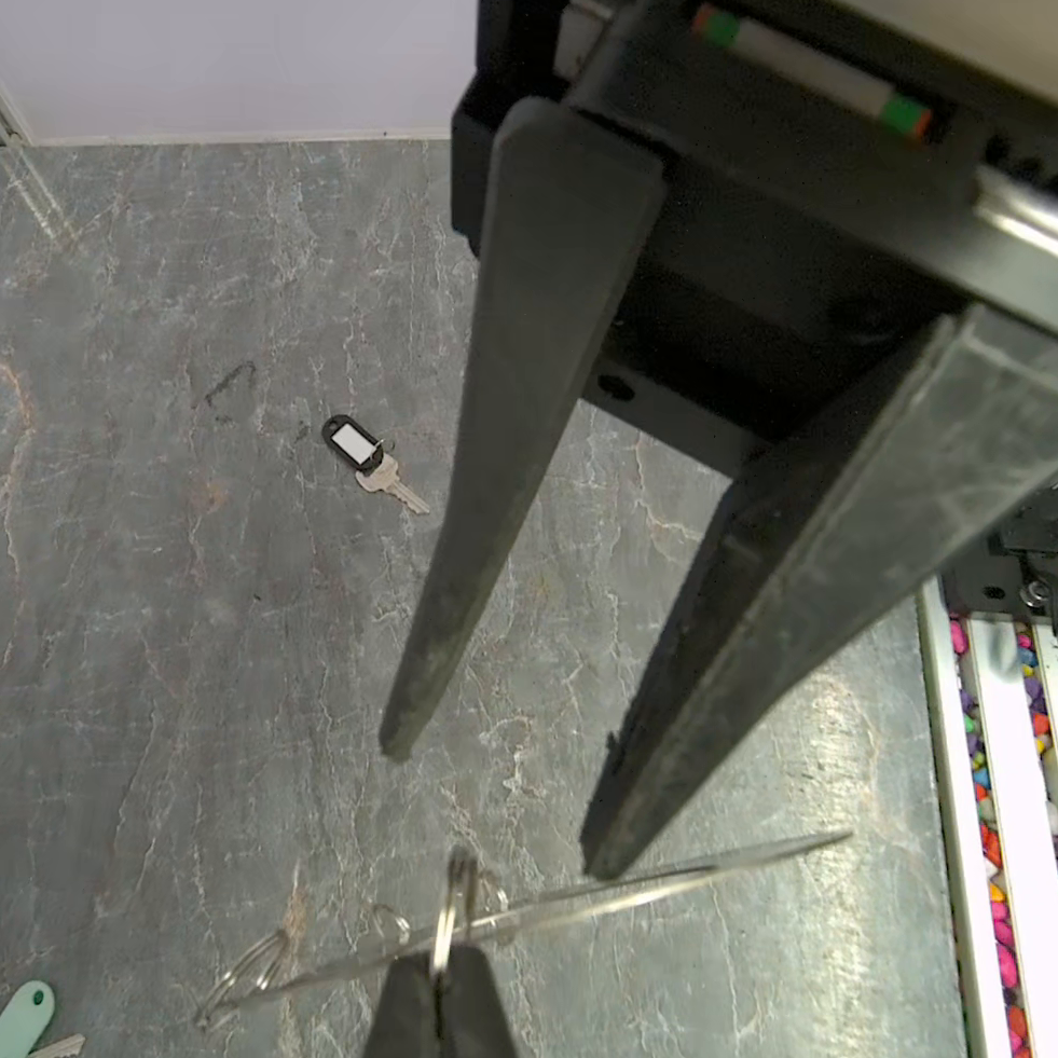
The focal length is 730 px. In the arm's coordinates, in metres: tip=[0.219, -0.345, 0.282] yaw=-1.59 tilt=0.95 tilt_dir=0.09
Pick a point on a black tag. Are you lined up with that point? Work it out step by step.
Black tag: pixel (361, 453)
Going straight down, the gripper lands at: (513, 987)
Offset right in the image ≈ -0.078 m
Offset up in the image ≈ 0.282 m
Image right, in the arm's axes = (cos(yaw), sin(yaw)) = (cos(-1.59), sin(-1.59)) = (-0.019, -1.000)
Image up, in the arm's axes = (-sin(yaw), cos(yaw)) = (1.000, -0.019)
Move = offset right × image right + offset up × image up = -0.078 × (-0.019, -1.000) + 0.282 × (1.000, -0.019) = (0.283, 0.073) m
Target = tip + move = (0.219, -0.345) + (0.283, 0.073) = (0.502, -0.272) m
Length of the move = √(0.283² + 0.073²) = 0.292 m
Lined up (within 0.02 m)? 0.292 ≥ 0.02, so no
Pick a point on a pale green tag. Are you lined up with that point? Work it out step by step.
Pale green tag: pixel (11, 1041)
Going straight down, the gripper lands at: (513, 987)
Offset right in the image ≈ -0.243 m
Offset up in the image ≈ -0.021 m
Image right, in the arm's axes = (cos(yaw), sin(yaw)) = (cos(-1.59), sin(-1.59)) = (-0.019, -1.000)
Image up, in the arm's axes = (-sin(yaw), cos(yaw)) = (1.000, -0.019)
Move = offset right × image right + offset up × image up = -0.243 × (-0.019, -1.000) + (-0.021) × (1.000, -0.019) = (-0.016, 0.243) m
Target = tip + move = (0.219, -0.345) + (-0.016, 0.243) = (0.203, -0.102) m
Length of the move = √((-0.016)² + 0.243²) = 0.244 m
Lined up (within 0.02 m)? 0.244 ≥ 0.02, so no
